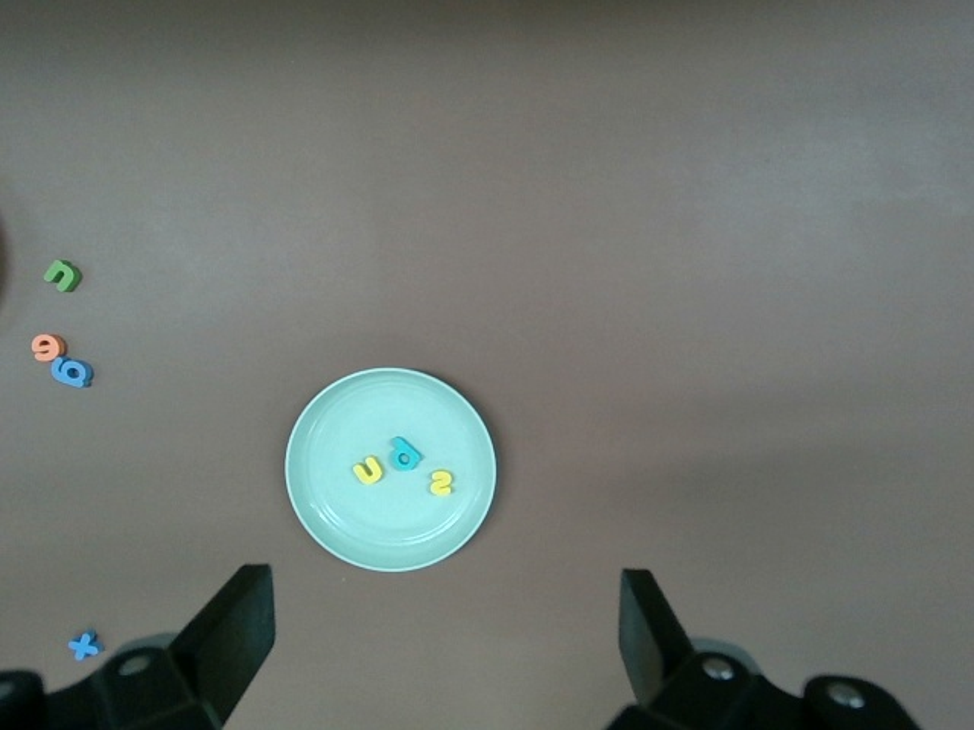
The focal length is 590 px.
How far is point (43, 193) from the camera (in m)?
0.548
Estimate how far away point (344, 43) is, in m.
0.537
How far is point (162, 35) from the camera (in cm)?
53.4
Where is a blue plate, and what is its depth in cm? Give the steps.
Position in the image: (390, 523)
Edges: (317, 396), (463, 542)
Span in pixels = √((463 - 317)² + (542 - 396)²) = 206 px
Actual span ≈ 19.8 cm
Distance from the camera = focal length · actual span / span in pixels = 590 · 19.8 / 206 = 56.7 cm
